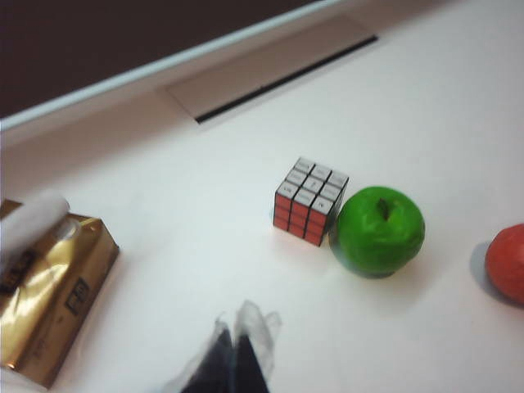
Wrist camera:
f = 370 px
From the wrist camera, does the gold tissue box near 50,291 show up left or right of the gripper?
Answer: Easy: left.
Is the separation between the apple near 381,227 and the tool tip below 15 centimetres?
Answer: No.
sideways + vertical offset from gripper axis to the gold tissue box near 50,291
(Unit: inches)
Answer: Shift 6.5 inches left and 5.1 inches down.
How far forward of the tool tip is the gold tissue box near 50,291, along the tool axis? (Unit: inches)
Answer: Around 6.2 inches forward.
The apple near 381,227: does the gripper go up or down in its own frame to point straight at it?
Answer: It's down in the gripper's frame.
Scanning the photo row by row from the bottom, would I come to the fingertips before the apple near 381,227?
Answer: Yes.
